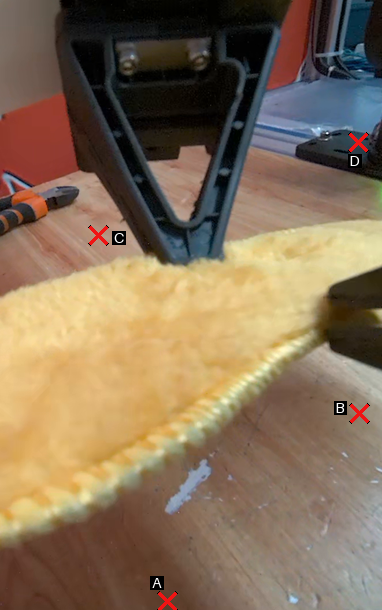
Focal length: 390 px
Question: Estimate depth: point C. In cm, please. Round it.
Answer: 33

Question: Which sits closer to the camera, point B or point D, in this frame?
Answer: point B

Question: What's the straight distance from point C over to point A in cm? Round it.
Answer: 27

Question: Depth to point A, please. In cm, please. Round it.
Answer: 13

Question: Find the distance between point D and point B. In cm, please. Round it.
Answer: 34

